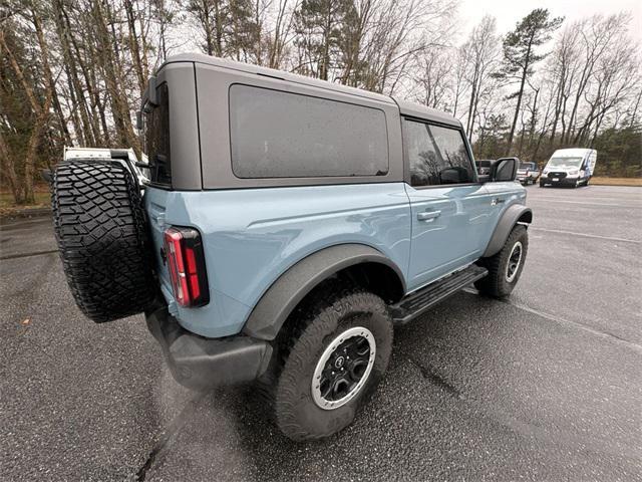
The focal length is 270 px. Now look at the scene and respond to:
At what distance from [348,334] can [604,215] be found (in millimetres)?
11671

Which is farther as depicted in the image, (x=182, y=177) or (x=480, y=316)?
(x=480, y=316)

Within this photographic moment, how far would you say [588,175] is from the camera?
62.6ft

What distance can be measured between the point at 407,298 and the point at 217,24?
13465mm

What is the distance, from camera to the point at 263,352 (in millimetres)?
1295

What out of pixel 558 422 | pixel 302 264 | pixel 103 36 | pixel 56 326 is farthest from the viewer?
pixel 103 36

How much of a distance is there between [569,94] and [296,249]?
149ft

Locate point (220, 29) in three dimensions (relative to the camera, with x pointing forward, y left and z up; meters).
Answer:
(10.87, 4.05, 8.48)

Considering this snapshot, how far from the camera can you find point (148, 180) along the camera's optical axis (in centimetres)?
188

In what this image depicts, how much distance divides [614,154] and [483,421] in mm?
43867

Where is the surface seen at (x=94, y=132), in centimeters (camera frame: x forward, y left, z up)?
(1293, 1081, 520)

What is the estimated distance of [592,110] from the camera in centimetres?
3112

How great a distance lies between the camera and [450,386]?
6.56ft

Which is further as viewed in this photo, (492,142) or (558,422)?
(492,142)

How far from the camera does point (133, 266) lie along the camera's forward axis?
1.43m

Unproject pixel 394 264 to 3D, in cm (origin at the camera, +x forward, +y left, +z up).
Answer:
(175, -48, -15)

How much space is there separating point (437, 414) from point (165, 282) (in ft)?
6.18

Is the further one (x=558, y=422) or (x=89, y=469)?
(x=558, y=422)

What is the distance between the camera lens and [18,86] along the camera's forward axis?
987 centimetres

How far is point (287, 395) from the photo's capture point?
1410 millimetres

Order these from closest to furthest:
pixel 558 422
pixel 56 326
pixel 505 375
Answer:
pixel 558 422 < pixel 505 375 < pixel 56 326

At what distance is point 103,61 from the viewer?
31.3 feet

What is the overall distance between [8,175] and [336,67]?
44.5ft
